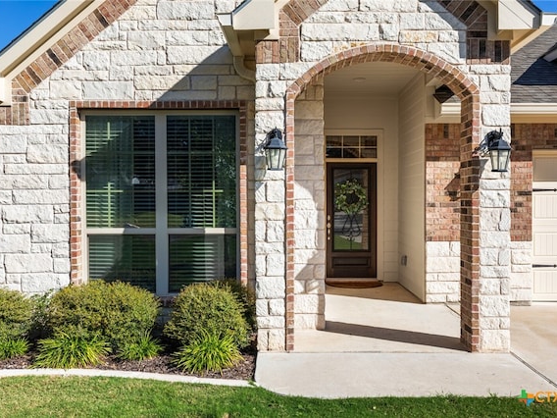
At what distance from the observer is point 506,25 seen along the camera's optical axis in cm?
452

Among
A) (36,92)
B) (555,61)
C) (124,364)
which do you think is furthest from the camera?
(555,61)

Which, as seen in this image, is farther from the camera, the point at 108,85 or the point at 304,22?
the point at 108,85

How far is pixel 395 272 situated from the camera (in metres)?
8.73

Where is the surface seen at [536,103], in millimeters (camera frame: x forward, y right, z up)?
(6212, 3693, 1506)

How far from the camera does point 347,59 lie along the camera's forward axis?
4752 mm

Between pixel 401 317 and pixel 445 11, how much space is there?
13.0 ft

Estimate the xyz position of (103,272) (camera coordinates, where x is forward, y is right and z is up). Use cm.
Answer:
(586, -231, -84)

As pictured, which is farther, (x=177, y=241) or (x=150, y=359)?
(x=177, y=241)

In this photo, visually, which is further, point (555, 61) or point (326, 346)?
point (555, 61)

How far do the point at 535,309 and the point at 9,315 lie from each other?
714 centimetres

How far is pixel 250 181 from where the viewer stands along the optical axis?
563 cm

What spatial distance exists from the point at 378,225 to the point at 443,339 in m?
3.74

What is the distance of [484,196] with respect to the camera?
15.5 feet

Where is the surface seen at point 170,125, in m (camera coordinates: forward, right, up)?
(5.78, -1.42, 1.10)

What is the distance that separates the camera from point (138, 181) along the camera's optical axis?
580cm

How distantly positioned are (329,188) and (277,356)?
16.1ft

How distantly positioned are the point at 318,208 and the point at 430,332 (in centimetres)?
212

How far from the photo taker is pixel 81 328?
4.65 metres

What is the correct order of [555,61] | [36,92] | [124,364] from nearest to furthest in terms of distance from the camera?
1. [124,364]
2. [36,92]
3. [555,61]

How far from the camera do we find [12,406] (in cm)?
368

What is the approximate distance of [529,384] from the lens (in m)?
3.97

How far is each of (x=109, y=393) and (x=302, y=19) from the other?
4.11 m
